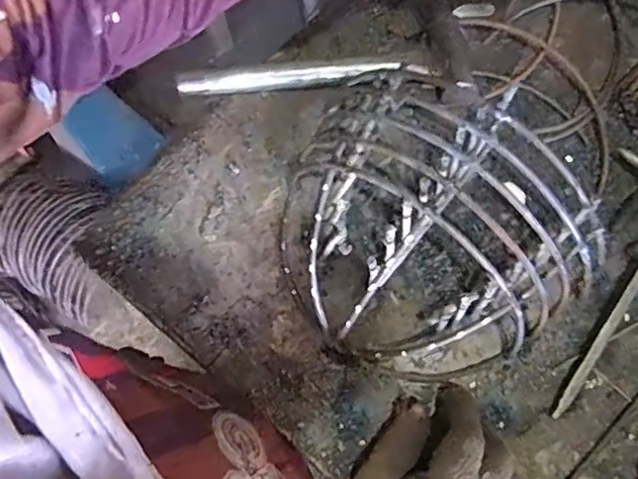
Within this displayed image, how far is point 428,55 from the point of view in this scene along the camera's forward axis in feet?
1.620

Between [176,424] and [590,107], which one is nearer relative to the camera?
[176,424]

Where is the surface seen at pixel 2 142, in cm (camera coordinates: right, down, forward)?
(-16.1, -5.1, 31.9)

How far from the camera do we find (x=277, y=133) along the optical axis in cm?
49.6

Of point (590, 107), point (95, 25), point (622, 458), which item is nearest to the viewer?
point (95, 25)

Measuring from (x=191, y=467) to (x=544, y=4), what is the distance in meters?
0.483

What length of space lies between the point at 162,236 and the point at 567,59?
388mm

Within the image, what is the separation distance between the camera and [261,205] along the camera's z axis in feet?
1.566

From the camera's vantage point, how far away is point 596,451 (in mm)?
420

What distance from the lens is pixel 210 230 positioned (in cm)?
47.1

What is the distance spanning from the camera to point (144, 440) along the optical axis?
30.5 cm

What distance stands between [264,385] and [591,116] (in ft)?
1.167

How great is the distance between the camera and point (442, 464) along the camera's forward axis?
1.186ft

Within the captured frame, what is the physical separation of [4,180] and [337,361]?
45.88 inches

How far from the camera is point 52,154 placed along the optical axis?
1.381 meters

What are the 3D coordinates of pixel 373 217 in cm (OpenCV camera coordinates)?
(4.6, -1.8, 47.6)

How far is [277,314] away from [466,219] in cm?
17.1

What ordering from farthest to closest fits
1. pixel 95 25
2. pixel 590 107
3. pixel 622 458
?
pixel 590 107 > pixel 622 458 > pixel 95 25

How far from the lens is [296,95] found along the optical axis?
1.633 feet

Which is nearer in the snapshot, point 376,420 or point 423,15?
point 376,420

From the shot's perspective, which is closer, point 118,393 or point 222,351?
point 118,393

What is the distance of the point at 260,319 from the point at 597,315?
0.881 feet

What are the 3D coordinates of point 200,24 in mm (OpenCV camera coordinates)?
(-66, -123, 339)
